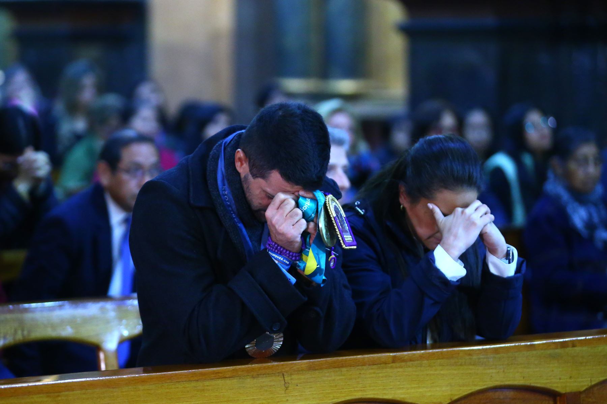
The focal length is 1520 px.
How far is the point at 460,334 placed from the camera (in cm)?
479

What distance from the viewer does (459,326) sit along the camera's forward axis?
479cm

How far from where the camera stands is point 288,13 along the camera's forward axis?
20.1 m

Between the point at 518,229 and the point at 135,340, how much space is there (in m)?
3.51

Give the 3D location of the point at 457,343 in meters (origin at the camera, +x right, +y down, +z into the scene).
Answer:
(0.44, 0.40, 4.34)

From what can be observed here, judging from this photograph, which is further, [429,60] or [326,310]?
[429,60]

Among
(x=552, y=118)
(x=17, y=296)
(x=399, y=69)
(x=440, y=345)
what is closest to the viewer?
(x=440, y=345)

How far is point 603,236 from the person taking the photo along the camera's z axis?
27.0 ft

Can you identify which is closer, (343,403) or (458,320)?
(343,403)

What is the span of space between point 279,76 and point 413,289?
1595 cm

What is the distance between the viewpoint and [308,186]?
399cm

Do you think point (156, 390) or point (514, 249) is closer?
point (156, 390)

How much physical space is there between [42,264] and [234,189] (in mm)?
2598

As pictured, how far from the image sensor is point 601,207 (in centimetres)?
850

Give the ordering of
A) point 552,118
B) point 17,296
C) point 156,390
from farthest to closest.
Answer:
1. point 552,118
2. point 17,296
3. point 156,390

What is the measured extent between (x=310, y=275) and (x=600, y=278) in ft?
13.3

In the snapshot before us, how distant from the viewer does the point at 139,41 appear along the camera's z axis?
60.0ft

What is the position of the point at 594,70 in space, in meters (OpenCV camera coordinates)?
(2.72, -1.23, 14.16)

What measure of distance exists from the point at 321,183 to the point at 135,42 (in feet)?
47.6

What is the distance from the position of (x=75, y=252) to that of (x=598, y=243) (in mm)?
3011

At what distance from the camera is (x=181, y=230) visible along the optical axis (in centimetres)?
410

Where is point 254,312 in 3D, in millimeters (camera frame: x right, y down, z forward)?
(-126, 288, 3930)

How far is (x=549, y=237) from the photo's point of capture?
8.09 metres
